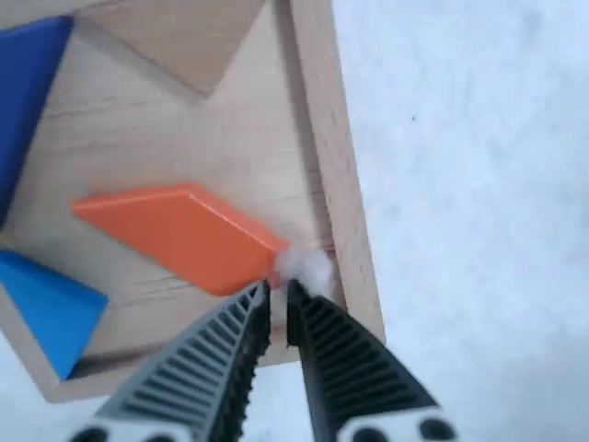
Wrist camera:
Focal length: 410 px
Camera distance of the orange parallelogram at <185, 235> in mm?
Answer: 123 mm
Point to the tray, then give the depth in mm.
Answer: <323, 139>, 114 mm
